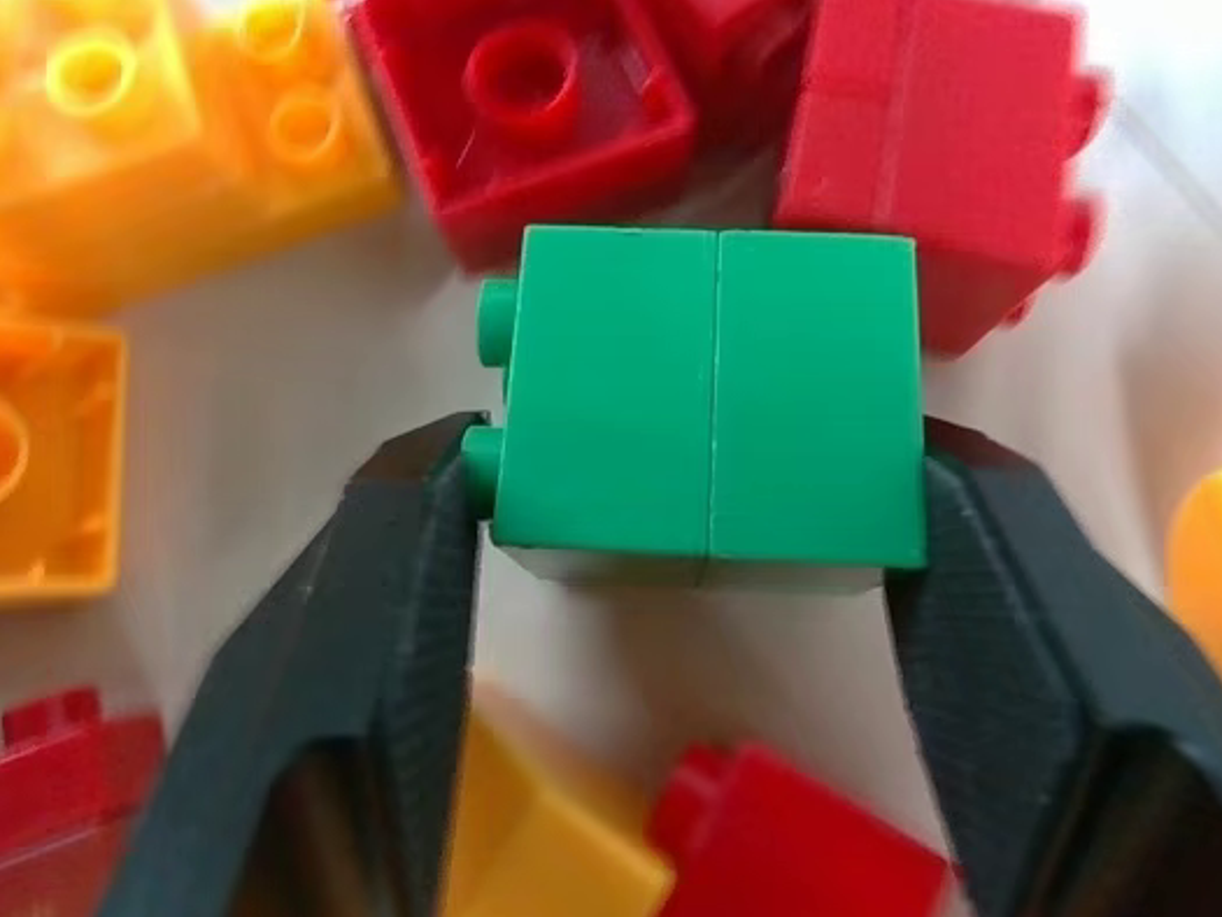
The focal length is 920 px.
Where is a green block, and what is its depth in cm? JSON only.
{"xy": [815, 480], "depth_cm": 8.0}
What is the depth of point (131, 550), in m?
0.107
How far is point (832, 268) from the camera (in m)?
0.087
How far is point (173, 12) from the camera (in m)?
0.104
